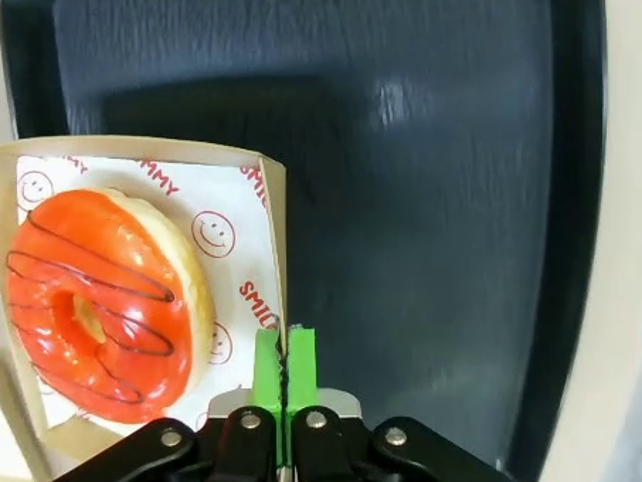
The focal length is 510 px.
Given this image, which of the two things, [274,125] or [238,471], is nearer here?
[238,471]

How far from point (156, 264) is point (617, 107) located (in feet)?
0.803

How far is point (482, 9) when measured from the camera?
22.1 cm

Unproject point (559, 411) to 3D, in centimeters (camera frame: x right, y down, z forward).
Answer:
(14.7, 10.5, 28.1)

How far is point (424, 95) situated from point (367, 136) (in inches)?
1.33

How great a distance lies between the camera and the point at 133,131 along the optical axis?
24.0cm

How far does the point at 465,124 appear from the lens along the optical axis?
0.789 ft

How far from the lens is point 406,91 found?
0.235m

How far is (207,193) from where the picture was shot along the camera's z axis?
14.9cm

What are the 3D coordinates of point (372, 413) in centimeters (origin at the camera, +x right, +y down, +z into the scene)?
(3.3, 10.6, 30.6)

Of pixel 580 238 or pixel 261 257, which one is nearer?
pixel 261 257

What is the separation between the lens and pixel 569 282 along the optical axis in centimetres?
25.7

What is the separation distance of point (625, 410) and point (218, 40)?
1.207ft

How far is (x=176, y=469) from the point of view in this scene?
91 millimetres

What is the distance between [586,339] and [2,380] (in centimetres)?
38.9

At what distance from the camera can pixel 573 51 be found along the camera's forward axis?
0.219m

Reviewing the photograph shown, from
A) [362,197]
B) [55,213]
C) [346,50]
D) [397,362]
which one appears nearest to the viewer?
[55,213]

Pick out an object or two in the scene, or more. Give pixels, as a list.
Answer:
- red donut (104,302)
- paper-lined carton (133,148)
